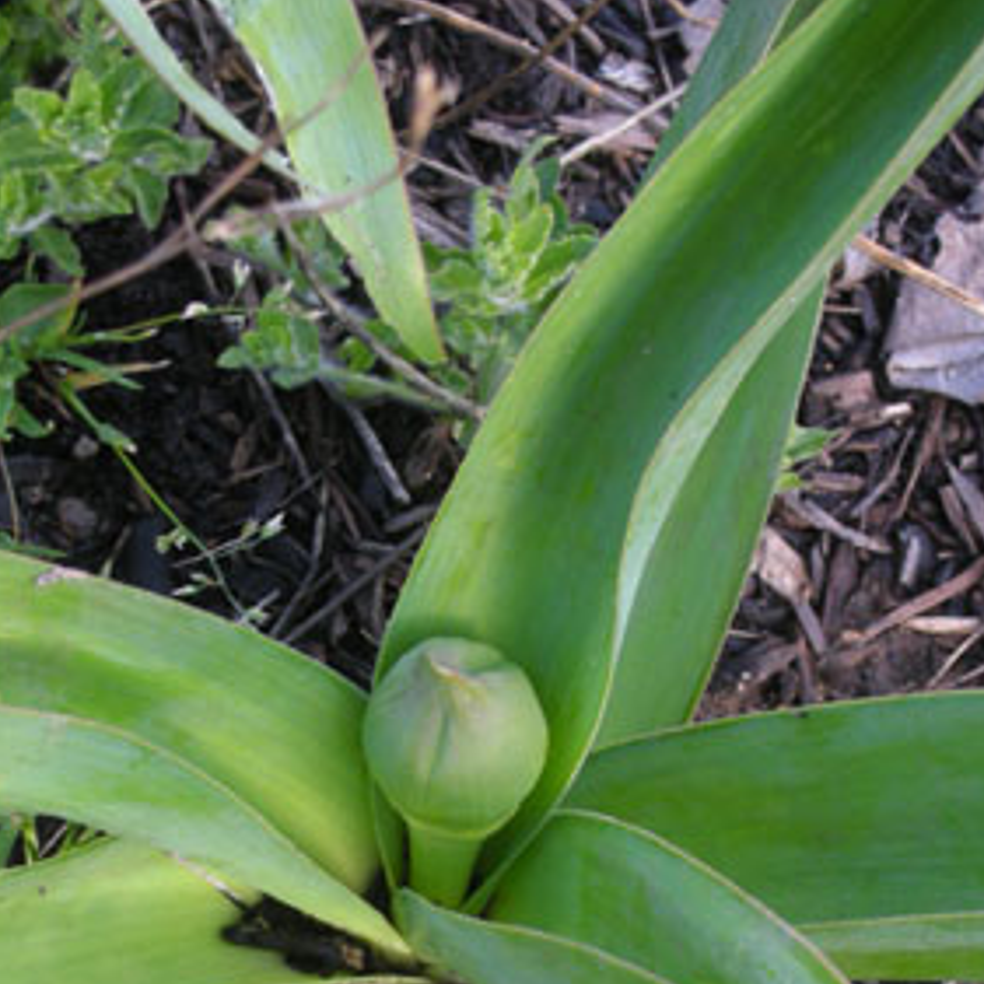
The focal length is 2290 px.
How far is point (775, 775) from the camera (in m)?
0.467
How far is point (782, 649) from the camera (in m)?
0.624
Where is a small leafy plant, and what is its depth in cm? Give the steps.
Location: (456, 281)
Edges: (222, 355), (597, 239)
Size in the image = sqrt((597 - 222)**2 + (355 - 239)**2) = 393 px
True size ~ 9.4 cm
Distance = focal length * true size / size in the image = 2290 * 9.4 / 393 = 54.8 cm
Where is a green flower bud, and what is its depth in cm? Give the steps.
Location: (453, 751)
Edges: (446, 901), (460, 639)
Size in the image = sqrt((460 - 446)**2 + (901 - 639)**2) = 262 px
True size ~ 5.1 cm
Distance = focal length * true size / size in the image = 2290 * 5.1 / 262 = 44.6 cm
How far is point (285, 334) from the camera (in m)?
0.549
